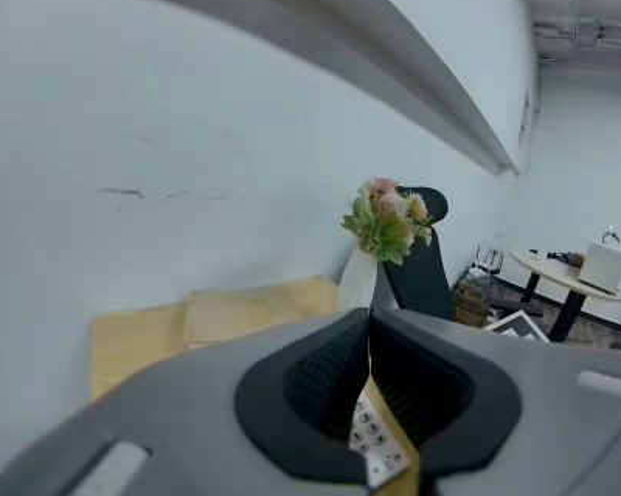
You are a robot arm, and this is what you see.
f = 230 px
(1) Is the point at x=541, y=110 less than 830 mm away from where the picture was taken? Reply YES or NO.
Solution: NO
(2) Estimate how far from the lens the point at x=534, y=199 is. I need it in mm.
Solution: ~2138 mm
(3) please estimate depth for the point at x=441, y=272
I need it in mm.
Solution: ~1006 mm
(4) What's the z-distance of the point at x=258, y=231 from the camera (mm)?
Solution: ~599 mm
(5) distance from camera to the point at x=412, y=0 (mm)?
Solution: ~325 mm
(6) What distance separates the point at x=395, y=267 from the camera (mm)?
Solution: ~737 mm
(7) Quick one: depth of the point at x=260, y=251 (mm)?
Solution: ~626 mm
